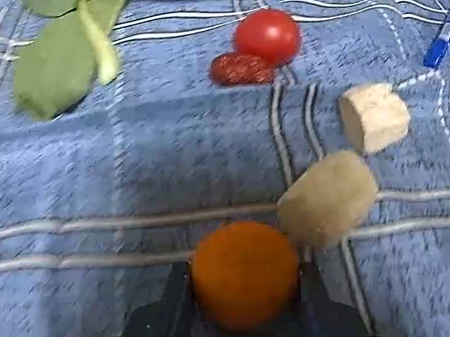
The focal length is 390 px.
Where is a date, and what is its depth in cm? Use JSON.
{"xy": [239, 70], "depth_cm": 17.4}
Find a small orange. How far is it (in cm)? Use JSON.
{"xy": [245, 273], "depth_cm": 10.6}
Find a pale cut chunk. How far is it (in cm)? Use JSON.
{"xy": [326, 198], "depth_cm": 12.9}
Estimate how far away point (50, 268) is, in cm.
13.1
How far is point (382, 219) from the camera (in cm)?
15.0
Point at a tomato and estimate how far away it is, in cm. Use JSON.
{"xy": [265, 35], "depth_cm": 17.8}
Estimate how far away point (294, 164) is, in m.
0.161
